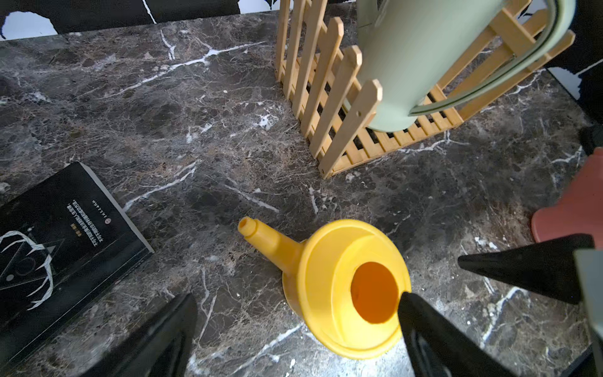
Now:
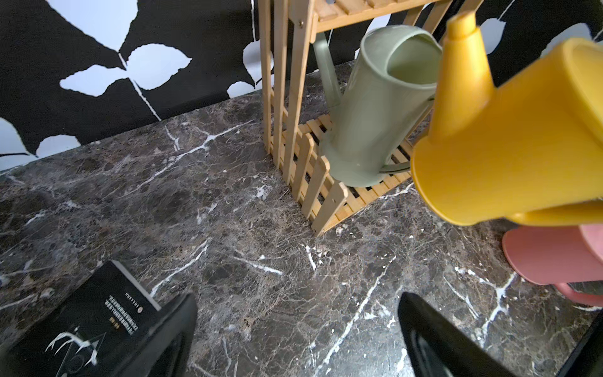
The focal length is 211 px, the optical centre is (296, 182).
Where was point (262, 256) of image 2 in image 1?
[258, 190]
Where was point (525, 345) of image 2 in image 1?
[541, 329]
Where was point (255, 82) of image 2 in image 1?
[272, 1]
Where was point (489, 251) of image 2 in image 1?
[516, 227]
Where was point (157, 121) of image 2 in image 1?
[152, 23]
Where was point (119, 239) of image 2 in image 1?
[93, 143]
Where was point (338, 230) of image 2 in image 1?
[349, 176]
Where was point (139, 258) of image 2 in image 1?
[115, 167]
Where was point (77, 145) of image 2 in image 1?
[53, 33]
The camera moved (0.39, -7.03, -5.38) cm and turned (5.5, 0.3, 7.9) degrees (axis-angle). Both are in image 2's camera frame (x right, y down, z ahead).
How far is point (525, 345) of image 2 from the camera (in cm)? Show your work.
In image 1: (541, 329)
Lens distortion: small, but non-square pixels can throw off triangulation
Depth by eye: about 33.4 cm
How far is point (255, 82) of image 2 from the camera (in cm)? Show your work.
In image 1: (272, 1)
Lens distortion: small, but non-square pixels can throw off triangulation
Depth by eye: about 52.5 cm
